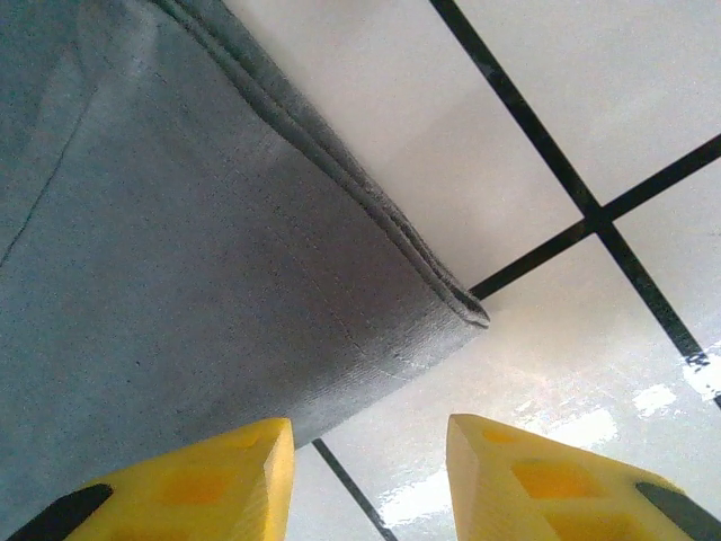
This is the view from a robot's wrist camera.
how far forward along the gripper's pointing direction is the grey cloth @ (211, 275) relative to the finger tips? 5.2 cm
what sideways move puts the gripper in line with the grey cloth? 4.7 cm to the left
